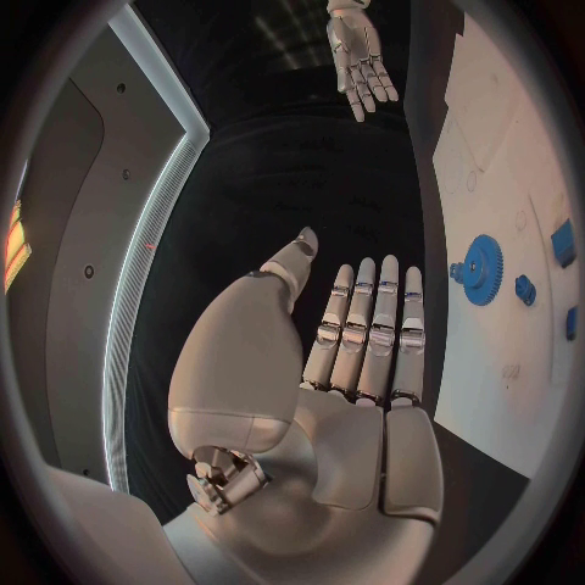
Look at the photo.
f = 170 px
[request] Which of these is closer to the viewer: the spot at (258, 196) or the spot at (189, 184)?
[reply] the spot at (258, 196)
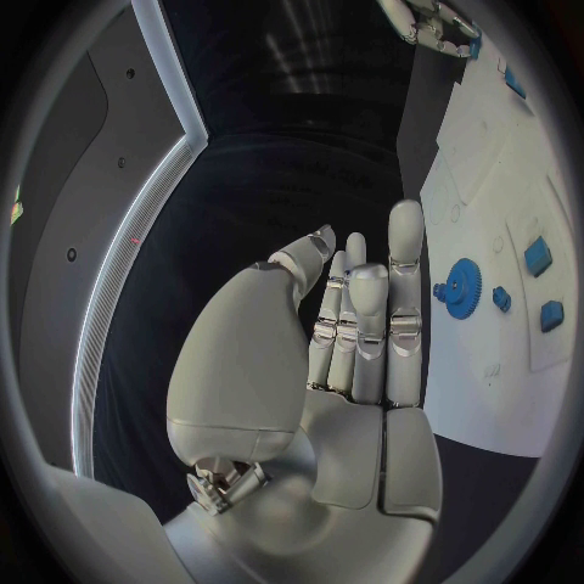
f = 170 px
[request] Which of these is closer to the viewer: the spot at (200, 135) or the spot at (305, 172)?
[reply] the spot at (305, 172)
